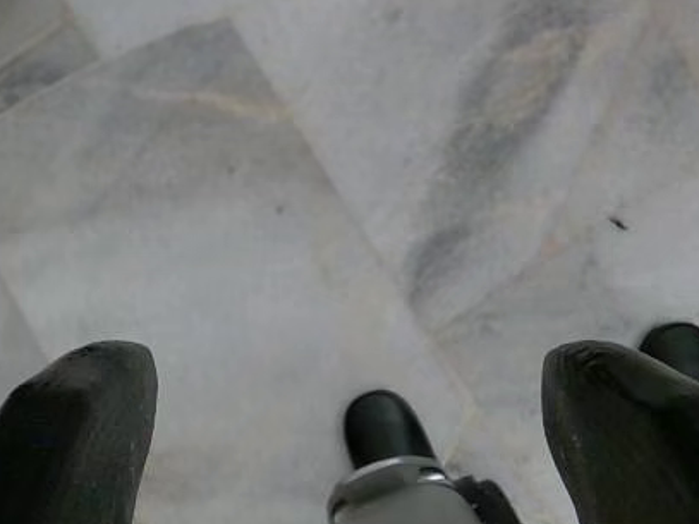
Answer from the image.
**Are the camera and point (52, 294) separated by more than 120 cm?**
no

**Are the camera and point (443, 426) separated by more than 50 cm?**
yes

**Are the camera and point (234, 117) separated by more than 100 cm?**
no

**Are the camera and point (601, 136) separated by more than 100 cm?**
no

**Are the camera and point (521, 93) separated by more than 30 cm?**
yes

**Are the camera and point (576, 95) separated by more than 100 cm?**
no

